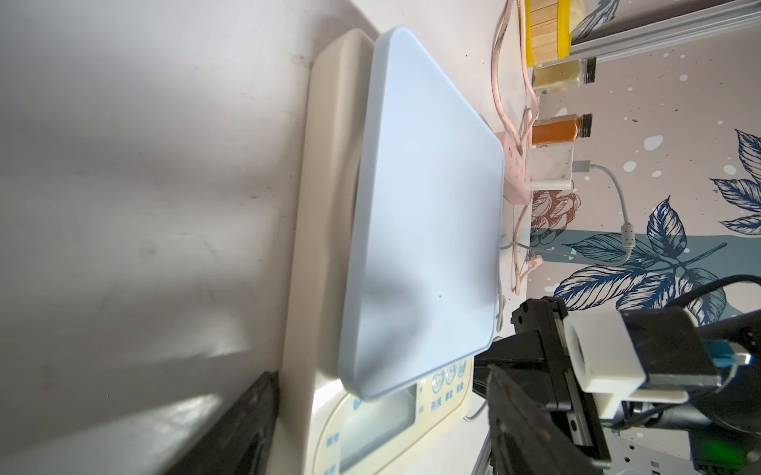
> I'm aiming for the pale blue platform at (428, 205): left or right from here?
right
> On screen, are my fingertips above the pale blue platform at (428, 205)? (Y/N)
N
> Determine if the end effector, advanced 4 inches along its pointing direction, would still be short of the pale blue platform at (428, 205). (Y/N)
N
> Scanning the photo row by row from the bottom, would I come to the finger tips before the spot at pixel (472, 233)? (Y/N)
Y
